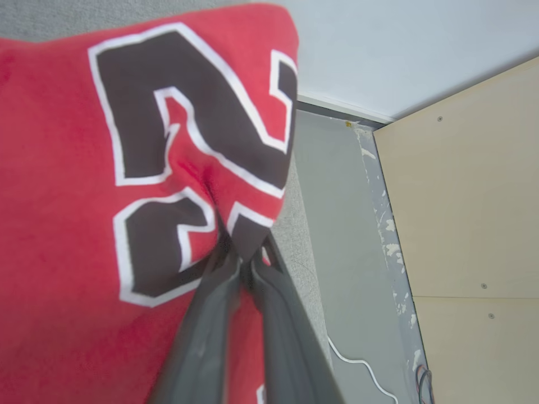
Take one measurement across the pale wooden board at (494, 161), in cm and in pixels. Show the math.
Physical size: about 59.1 cm
Endpoints: (494, 77), (494, 296)
Size in pixels = 296 - 77 = 219 px
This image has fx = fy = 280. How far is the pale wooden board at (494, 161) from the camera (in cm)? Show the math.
Distance = focal length * physical size / size in pixels = 280 * 59.1 / 219 = 75.6 cm
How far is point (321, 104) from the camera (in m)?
0.76
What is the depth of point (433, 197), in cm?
85.1
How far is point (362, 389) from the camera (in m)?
0.69
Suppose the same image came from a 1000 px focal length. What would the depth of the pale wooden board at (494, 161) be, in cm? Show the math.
Distance = focal length * physical size / size in pixels = 1000 * 59.1 / 219 = 269.9 cm
